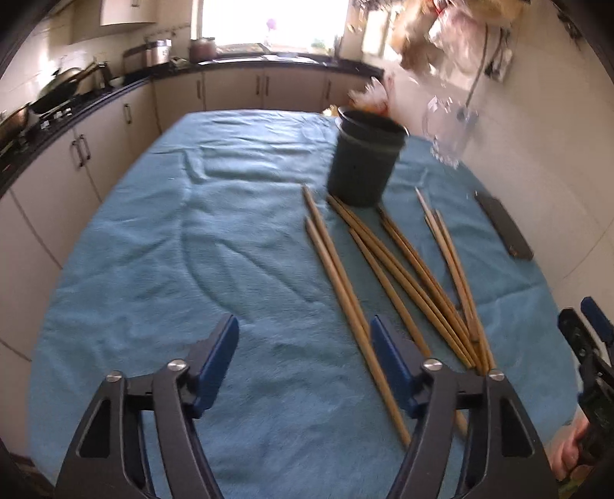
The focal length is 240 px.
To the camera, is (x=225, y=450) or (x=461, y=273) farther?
(x=461, y=273)

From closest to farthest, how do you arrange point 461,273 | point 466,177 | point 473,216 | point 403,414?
point 403,414, point 461,273, point 473,216, point 466,177

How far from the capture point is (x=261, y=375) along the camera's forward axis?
0.15 meters

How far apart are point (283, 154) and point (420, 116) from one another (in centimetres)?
83.2

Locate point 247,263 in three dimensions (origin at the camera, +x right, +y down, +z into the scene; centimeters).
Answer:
(-5.1, 0.6, 20.5)

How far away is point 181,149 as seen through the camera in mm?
328

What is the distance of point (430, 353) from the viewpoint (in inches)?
6.56

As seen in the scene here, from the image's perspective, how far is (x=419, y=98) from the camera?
778 millimetres

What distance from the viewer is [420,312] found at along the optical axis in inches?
7.66

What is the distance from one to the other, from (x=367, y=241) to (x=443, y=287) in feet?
0.32

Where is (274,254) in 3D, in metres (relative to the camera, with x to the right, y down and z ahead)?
(-0.028, -0.001, 0.216)

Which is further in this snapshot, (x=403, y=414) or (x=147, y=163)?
(x=147, y=163)

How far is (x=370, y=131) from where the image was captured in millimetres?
204

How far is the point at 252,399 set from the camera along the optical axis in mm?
134

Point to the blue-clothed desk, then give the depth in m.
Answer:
[154, 269], 0.184 m

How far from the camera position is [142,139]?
3.433 ft

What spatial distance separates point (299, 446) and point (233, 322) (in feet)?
0.32

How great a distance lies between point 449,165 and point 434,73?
59.5 centimetres
